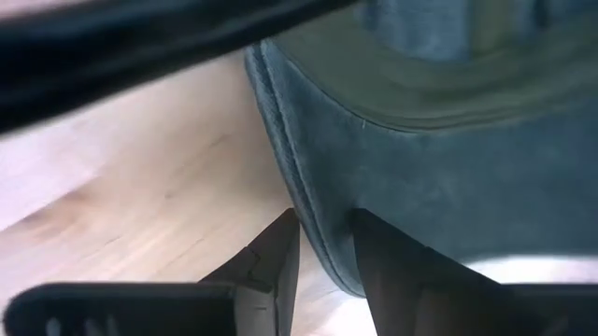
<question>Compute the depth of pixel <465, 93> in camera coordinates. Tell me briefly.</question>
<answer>Roughly 12.2 cm.</answer>
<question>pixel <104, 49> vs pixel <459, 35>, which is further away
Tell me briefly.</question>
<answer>Probably pixel <459, 35>.</answer>
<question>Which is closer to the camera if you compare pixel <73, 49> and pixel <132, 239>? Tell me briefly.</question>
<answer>Should be pixel <73, 49>.</answer>
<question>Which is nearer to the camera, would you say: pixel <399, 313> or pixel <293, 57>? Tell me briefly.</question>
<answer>The closer one is pixel <399, 313>.</answer>
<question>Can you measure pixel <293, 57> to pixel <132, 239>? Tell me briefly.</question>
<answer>About 8.4 cm apart.</answer>
